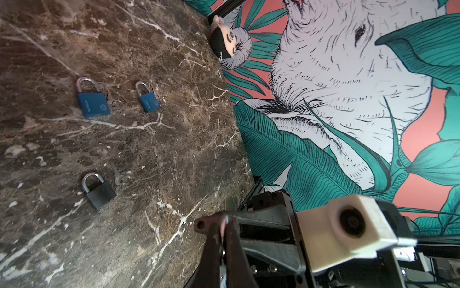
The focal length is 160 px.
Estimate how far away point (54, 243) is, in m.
0.209
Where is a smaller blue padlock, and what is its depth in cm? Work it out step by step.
Pixel: (149, 102)
Opposite edges: (138, 81), (153, 110)
Span in the image = √((153 - 138)² + (110 - 81)²) = 33 px
Actual span ≈ 6.9 cm
Depth = focal length · actual span / span in the image = 160 · 6.9 / 33 = 33.5 cm
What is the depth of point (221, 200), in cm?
51.3
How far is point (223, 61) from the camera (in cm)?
77.1
